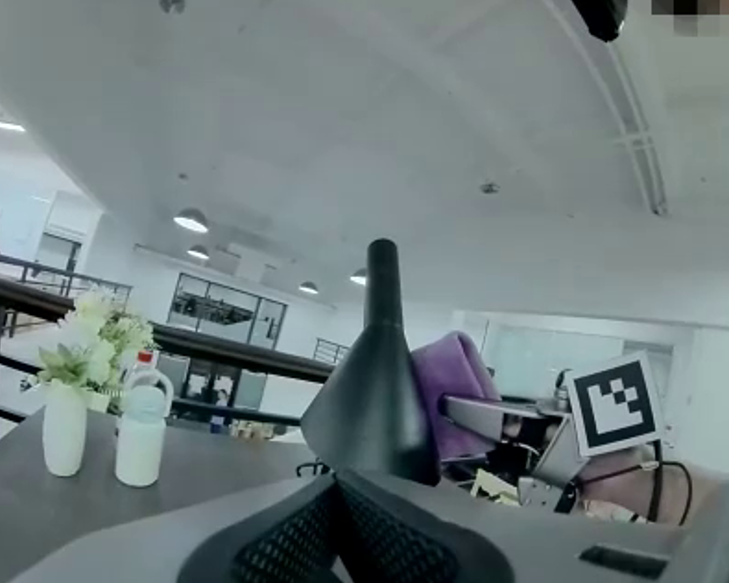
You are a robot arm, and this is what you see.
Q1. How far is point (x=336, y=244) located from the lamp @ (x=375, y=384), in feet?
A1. about 18.8 feet

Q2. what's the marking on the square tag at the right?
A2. It has a black and white blocky pattern like a fiducial marker.

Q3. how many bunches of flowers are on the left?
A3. There is one bunch of flowers.

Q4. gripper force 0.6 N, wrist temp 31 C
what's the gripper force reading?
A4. The gripper force is 0.6 N.

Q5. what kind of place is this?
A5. indoor office-like space

